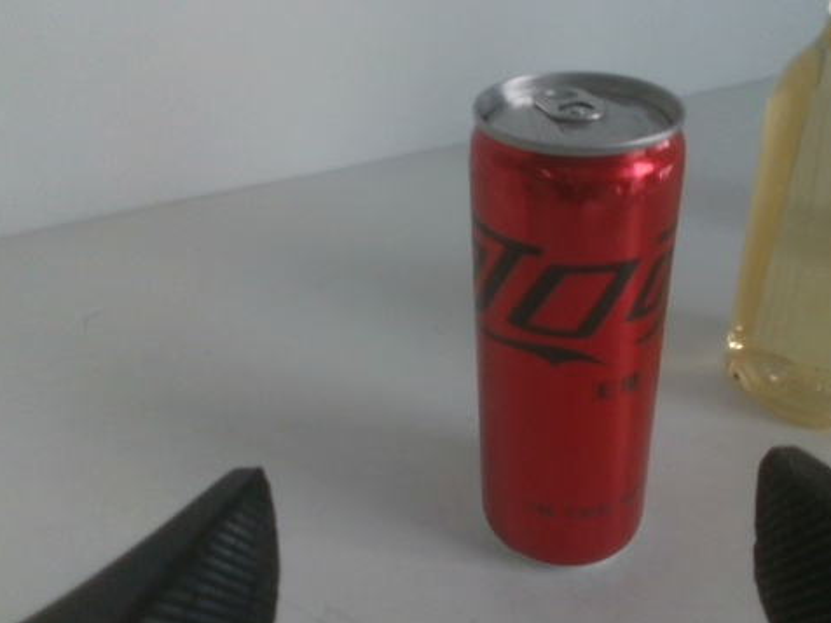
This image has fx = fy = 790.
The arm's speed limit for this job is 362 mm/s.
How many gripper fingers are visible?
Two fingers
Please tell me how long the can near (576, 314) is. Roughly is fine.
around 6 inches
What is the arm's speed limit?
362 mm/s
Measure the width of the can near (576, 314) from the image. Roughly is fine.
around 2 inches
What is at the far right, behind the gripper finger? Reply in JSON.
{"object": "clear bottle with pale yellow contents"}
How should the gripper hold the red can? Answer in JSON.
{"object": "red can", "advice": "Grip it around the sides with gentle force so the thin metal doesn't dent, and keep it upright."}
